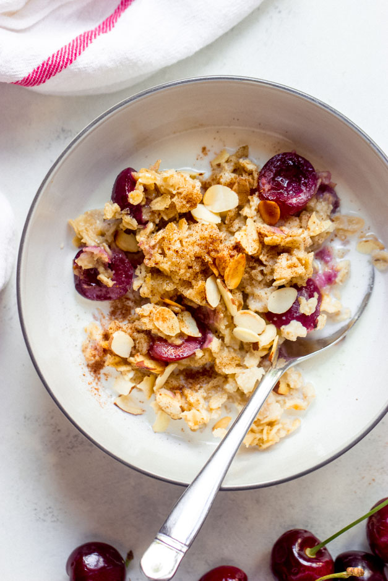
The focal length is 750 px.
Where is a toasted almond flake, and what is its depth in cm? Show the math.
Position in the image: (220, 198)
Opposite edges: (203, 197), (237, 200)
Apparent size = sqrt((237 - 203)^2 + (200 - 197)^2) = 34 px
Physical size ≈ 1.3 cm
Distance from the camera = focal length * physical size / apparent size = 750 * 1.3 / 34 = 28.7 cm
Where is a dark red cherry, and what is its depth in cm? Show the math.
Position in the image: (288, 182)
Opposite edges: (280, 153), (296, 212)
Apparent size = sqrt((296 - 280)^2 + (212 - 153)^2) = 61 px
Physical size ≈ 2.4 cm
Distance from the camera = focal length * physical size / apparent size = 750 * 2.4 / 61 = 29.5 cm
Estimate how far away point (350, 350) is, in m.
0.308
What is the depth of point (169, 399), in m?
0.298
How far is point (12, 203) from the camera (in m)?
0.314
